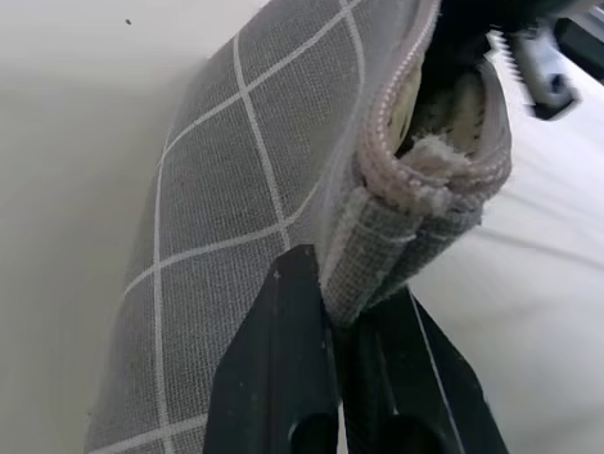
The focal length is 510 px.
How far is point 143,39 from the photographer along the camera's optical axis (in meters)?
0.254

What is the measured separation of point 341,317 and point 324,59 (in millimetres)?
97

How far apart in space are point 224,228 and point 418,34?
0.074 metres

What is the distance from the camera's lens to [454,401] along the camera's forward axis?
6.1 cm

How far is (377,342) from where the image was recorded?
6.5 cm

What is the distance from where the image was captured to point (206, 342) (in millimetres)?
120

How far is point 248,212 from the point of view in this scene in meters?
0.138

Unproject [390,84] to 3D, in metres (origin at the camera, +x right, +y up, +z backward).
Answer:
(0.012, 0.020, -0.073)

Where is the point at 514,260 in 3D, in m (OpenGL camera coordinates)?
(0.114, -0.018, -0.275)

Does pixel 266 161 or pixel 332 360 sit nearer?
pixel 332 360

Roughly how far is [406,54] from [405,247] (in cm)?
3.6

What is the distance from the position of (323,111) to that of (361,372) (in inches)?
3.54

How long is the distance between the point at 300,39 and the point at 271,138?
0.034 m

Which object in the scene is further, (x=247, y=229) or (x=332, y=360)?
(x=247, y=229)

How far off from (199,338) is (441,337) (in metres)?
0.070

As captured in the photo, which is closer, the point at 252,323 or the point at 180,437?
the point at 252,323

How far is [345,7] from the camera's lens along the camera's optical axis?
14.4 cm

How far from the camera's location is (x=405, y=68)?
77 millimetres

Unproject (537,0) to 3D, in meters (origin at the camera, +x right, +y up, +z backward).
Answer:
(0.068, 0.066, -0.148)

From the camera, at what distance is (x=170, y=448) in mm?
116

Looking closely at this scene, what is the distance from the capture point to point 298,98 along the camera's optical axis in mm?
148
